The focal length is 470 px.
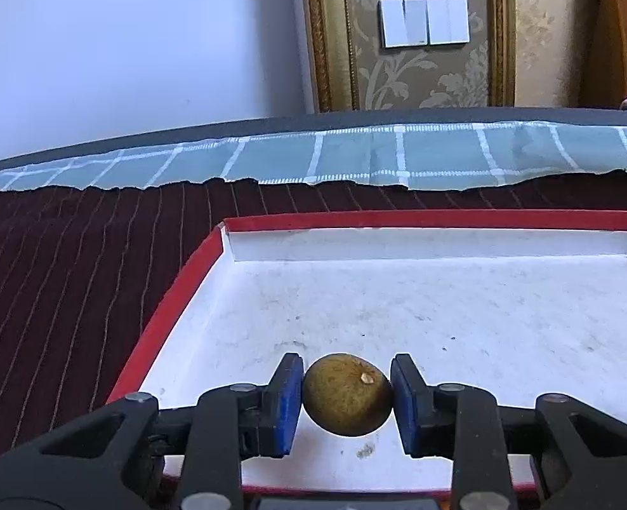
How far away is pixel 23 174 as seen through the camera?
0.60 m

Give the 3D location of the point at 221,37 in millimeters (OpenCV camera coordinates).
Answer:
(-176, -401, 811)

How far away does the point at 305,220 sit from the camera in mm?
315

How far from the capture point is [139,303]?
0.31 meters

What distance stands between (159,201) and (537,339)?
1.147 ft

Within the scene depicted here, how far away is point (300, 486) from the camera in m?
0.19

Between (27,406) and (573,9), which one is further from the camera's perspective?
(573,9)

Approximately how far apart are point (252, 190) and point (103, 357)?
21.3cm

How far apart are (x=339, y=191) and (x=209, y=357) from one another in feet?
0.67

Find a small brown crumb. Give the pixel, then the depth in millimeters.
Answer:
[364,450], 198 millimeters

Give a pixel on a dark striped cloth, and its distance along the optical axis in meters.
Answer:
(33, 286), 0.348 meters

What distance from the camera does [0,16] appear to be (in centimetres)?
69.2

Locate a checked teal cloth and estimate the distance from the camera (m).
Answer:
(414, 152), 0.478 m

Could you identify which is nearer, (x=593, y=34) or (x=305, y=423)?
(x=305, y=423)

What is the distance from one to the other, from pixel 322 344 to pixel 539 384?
0.12 metres

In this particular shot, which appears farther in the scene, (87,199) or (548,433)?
(87,199)

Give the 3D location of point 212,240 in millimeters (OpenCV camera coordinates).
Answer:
(-65, -9, 306)

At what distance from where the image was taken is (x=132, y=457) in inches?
2.95

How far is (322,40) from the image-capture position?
0.75 meters

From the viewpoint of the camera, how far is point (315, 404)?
5.37 inches

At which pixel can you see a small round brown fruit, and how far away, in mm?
[347, 395], 133 mm
